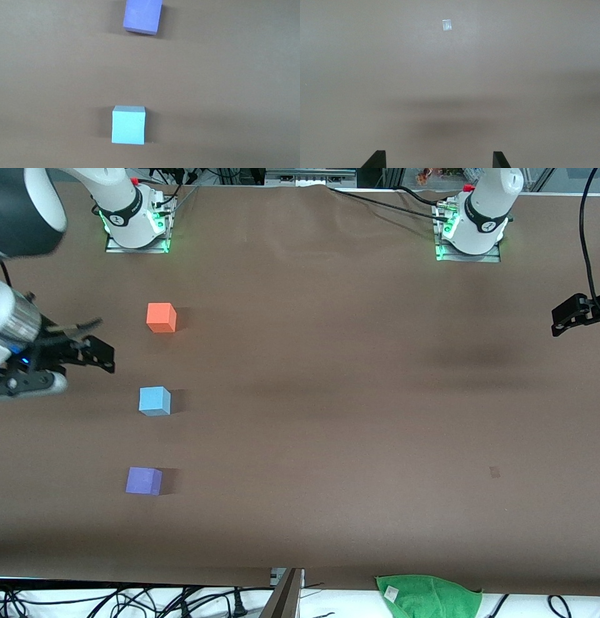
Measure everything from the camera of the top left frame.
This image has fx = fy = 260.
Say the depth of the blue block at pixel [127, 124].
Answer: 47.2 cm
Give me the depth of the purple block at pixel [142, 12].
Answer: 43.7 cm
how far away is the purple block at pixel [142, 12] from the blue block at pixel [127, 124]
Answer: 20.1 cm
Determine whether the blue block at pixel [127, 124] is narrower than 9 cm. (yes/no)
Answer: Yes
